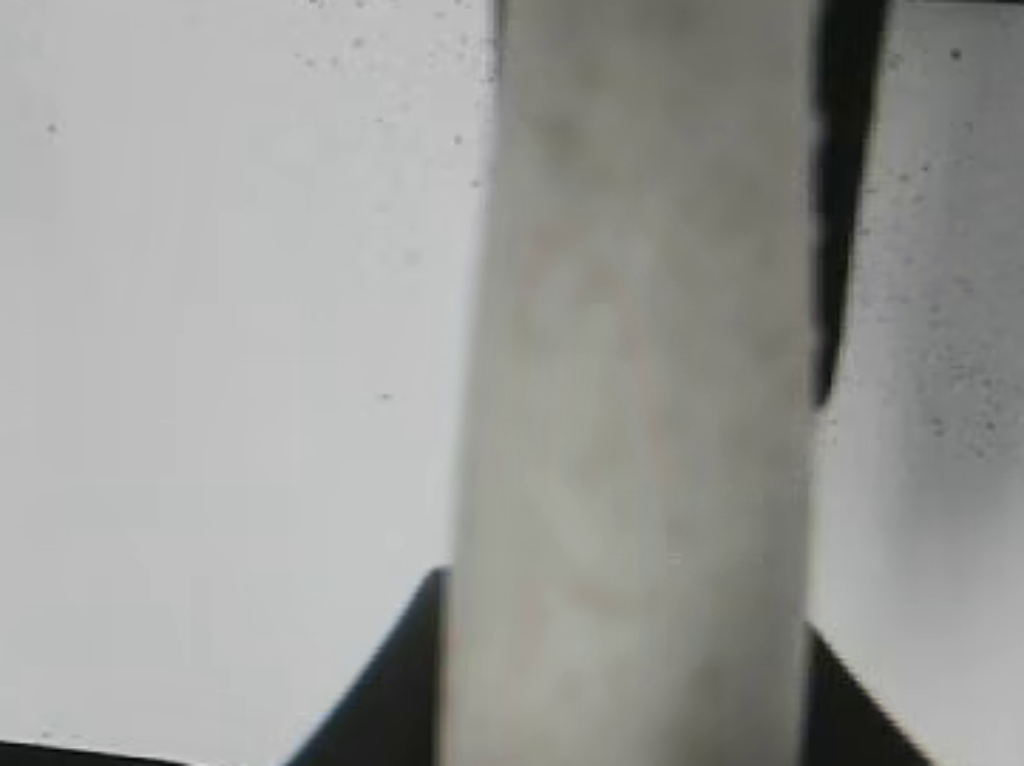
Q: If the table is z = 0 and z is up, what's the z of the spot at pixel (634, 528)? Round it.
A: approximately 13 cm
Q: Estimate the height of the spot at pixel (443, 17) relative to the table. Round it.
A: approximately 0 cm
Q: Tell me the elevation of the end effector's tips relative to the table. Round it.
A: approximately 10 cm
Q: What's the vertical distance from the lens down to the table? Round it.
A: approximately 19 cm
